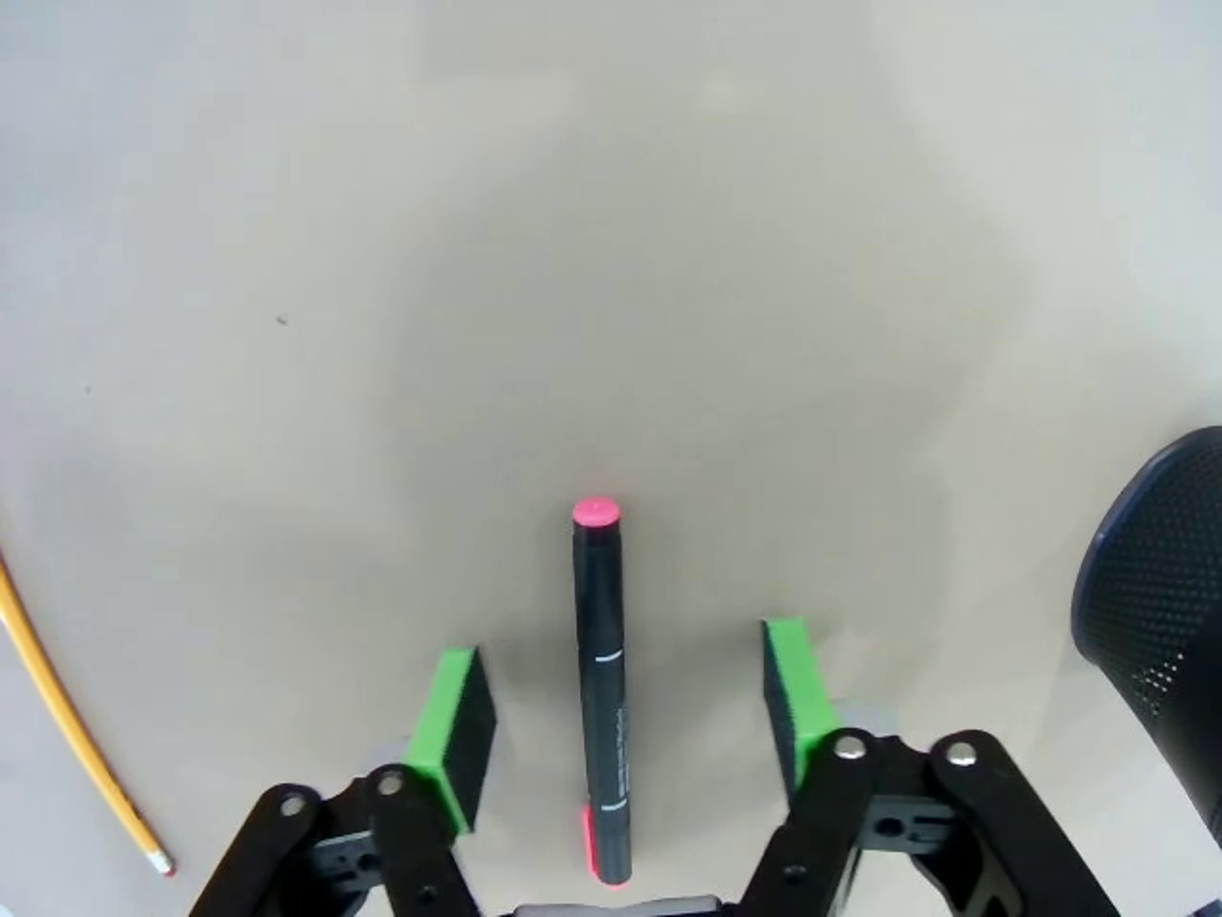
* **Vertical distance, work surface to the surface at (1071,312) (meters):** 0.000
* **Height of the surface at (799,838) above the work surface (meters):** 0.070
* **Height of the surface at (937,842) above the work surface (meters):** 0.067
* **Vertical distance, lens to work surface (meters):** 0.123
